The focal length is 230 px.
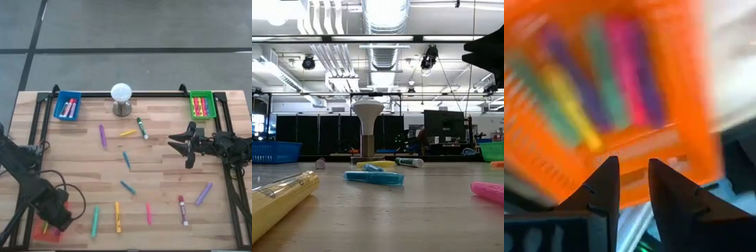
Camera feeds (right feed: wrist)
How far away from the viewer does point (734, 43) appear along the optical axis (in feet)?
0.503

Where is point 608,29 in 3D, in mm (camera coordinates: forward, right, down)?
(132, -13, -56)

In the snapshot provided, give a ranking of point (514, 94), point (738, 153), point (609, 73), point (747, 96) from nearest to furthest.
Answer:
point (514, 94) → point (609, 73) → point (747, 96) → point (738, 153)

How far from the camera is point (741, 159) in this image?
24.4 cm

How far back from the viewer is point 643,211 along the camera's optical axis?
0.209m

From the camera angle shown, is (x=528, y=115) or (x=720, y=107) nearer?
(x=528, y=115)

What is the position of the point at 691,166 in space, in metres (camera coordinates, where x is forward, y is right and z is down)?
(0.158, 0.042, 0.028)

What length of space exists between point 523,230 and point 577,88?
0.420 ft

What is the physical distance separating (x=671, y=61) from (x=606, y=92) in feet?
0.159

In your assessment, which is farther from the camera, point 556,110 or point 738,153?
point 738,153

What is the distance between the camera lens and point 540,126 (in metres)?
0.149

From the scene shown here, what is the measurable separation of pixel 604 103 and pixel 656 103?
0.040 metres

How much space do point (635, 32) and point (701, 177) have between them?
0.102 metres

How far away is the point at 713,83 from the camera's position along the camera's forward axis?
0.570ft

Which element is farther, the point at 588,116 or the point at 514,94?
the point at 588,116

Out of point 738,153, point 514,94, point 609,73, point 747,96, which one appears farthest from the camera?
point 738,153

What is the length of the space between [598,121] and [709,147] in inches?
3.20

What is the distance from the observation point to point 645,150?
17.9 cm

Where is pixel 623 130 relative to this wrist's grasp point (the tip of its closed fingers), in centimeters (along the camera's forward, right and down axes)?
(7.6, -0.9, -1.6)

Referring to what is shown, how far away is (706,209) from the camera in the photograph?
0.062m

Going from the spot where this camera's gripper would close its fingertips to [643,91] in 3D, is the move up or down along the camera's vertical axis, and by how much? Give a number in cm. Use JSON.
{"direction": "up", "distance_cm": 4.5}

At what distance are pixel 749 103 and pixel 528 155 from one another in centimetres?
17.5

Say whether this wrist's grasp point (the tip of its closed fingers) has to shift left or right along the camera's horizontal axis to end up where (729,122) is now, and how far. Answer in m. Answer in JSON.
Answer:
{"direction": "right", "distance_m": 0.084}

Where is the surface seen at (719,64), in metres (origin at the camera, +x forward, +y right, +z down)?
(0.162, 0.063, -0.043)

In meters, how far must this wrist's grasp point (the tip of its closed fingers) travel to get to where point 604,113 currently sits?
0.072

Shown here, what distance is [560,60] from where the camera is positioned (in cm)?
14.0

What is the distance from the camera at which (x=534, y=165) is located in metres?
0.139
